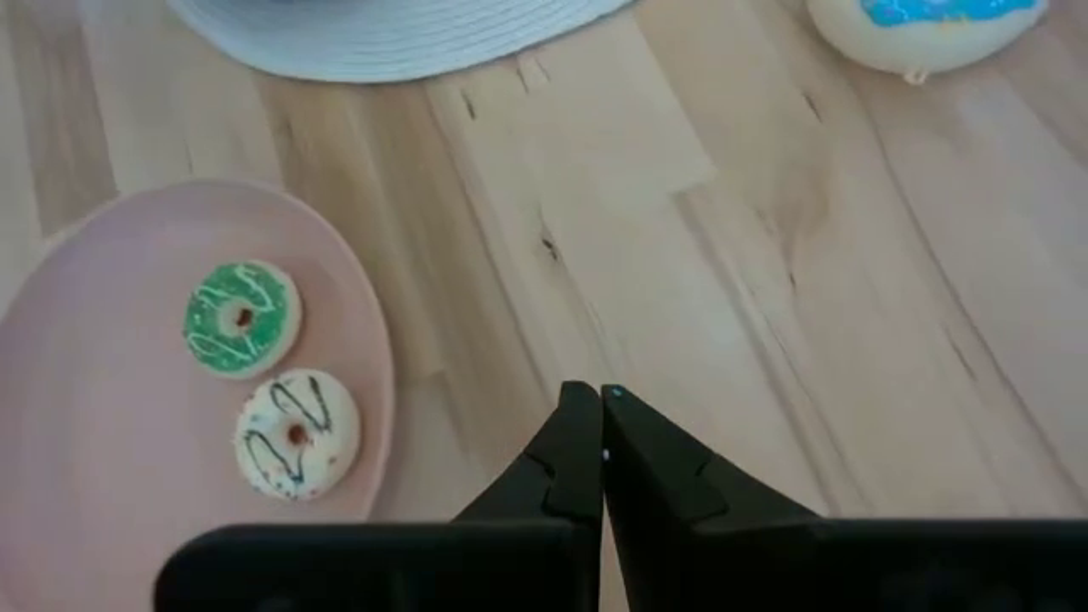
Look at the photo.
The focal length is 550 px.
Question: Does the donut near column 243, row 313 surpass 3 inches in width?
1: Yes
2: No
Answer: 2

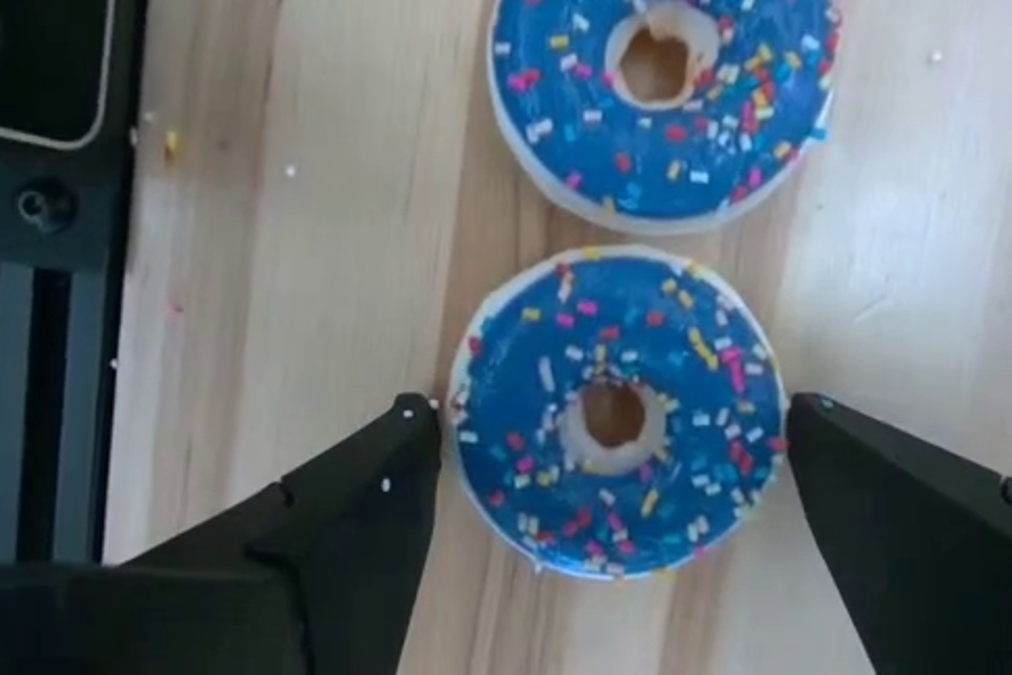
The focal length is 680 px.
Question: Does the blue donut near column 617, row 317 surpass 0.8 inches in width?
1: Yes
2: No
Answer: 1

